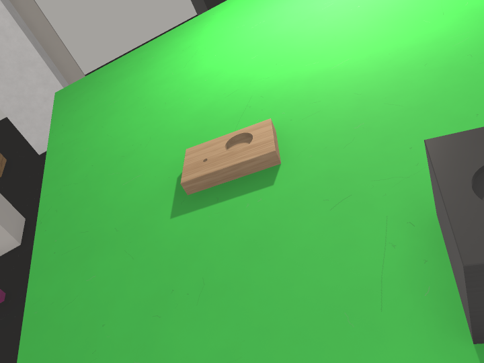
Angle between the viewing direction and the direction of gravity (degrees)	56
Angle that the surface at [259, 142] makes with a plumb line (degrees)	90
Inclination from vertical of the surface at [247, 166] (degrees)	0
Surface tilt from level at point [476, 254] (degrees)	0
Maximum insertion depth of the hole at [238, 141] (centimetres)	0.6
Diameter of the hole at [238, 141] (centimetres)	3.5
